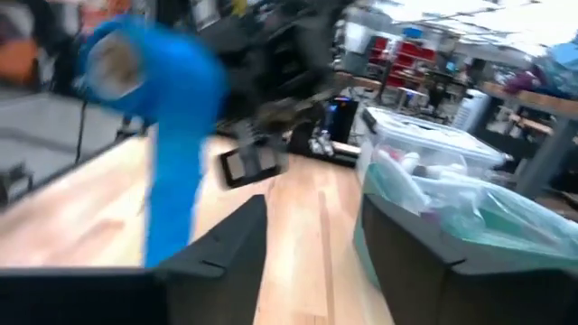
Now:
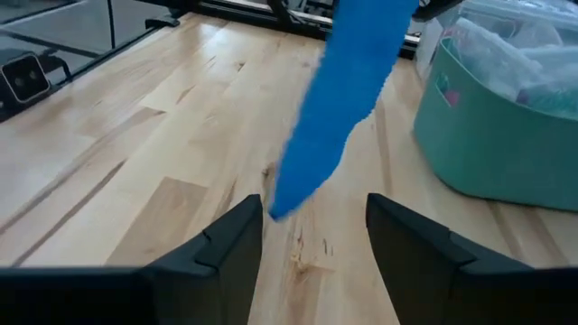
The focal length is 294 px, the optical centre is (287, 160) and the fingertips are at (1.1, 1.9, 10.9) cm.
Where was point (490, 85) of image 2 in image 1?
[403, 205]
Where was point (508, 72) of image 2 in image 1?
[413, 199]
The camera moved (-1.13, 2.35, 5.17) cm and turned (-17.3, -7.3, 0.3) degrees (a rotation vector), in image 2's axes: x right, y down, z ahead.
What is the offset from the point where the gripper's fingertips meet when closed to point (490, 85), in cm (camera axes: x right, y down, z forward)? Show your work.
In image 1: (403, 205)
Lens distortion: small
Corrected for the turn = (403, 205) rotated by (17.3, 7.3, -0.3) degrees = (449, 115)
Disparity in x = 449 - 490 = -41 px
Pixels from centre = 449 - 287 = 162 px
Depth = (focal length * move right - pixels from centre * move ahead) / disparity = (294 * (-1.13) - 162 * 5.17) / (-41) = (-332.22 - 837.54) / (-41) = -1169.76 / (-41) = 28.5 cm
Right of the camera ≈ 20.0 cm
Down from the camera ≈ -7.4 cm
Offset = (right, down, depth) - fingertips = (20.0, -7.4, 28.5) - (1.1, 1.9, 10.9) = (18.9, -9.3, 17.6) cm
If I closed now, would that point be between the fingertips? no
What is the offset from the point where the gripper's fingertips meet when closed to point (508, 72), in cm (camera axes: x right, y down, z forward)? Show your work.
In image 1: (413, 199)
Lens distortion: small
Corrected for the turn = (413, 199) rotated by (17.3, 7.3, -0.3) degrees = (461, 108)
Disparity in x = 461 - 508 = -47 px
Pixels from centre = 461 - 287 = 174 px
Depth = (focal length * move right - pixels from centre * move ahead) / disparity = (294 * (-1.13) - 174 * 5.17) / (-47) = (-332.22 - 899.58) / (-47) = -1231.8 / (-47) = 26.2 cm
Right of the camera ≈ 19.9 cm
Down from the camera ≈ -7.9 cm
Offset = (right, down, depth) - fingertips = (19.9, -7.9, 26.2) - (1.1, 1.9, 10.9) = (18.8, -9.8, 15.3) cm
If I closed now, would that point be between the fingertips? no
